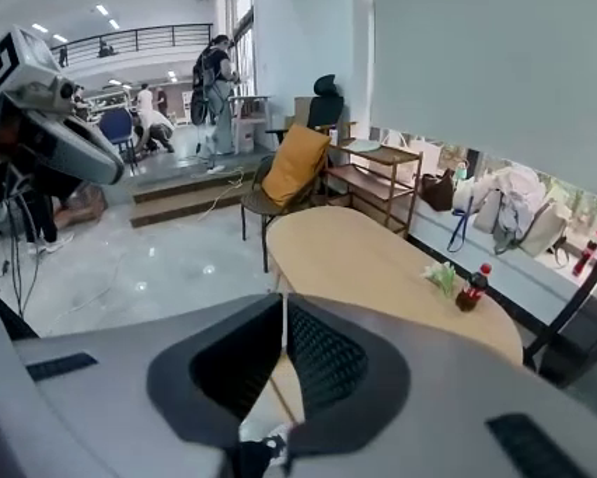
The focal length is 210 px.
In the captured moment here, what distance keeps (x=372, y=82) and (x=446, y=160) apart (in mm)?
899

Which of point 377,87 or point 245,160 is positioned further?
point 245,160

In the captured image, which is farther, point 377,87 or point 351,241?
point 377,87

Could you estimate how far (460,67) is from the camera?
83.3cm

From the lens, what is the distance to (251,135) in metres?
2.559

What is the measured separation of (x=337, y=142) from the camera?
138.8cm

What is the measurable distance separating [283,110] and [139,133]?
221.5 cm

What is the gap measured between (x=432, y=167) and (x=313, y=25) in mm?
1761

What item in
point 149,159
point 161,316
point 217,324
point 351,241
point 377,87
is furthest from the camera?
point 149,159

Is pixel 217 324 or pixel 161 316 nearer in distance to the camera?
pixel 217 324

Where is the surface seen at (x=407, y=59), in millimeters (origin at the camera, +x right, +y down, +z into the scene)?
(820, -1240, 1086)

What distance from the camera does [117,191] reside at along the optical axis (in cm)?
185.5

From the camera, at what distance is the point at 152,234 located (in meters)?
1.553

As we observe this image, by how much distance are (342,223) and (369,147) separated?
65.7 centimetres

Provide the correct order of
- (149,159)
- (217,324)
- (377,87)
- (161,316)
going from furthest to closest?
1. (149,159)
2. (377,87)
3. (161,316)
4. (217,324)

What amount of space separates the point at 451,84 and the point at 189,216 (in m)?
2.287

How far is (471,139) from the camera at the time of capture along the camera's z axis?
997 mm

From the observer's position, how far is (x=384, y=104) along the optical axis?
1437mm

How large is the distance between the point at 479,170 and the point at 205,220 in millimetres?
2093

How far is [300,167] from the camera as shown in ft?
3.838

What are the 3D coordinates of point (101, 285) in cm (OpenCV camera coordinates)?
(-126.9, 37.1, 109.4)

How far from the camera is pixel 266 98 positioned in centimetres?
225.5

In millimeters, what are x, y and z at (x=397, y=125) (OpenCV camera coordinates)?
(799, -861, 1428)
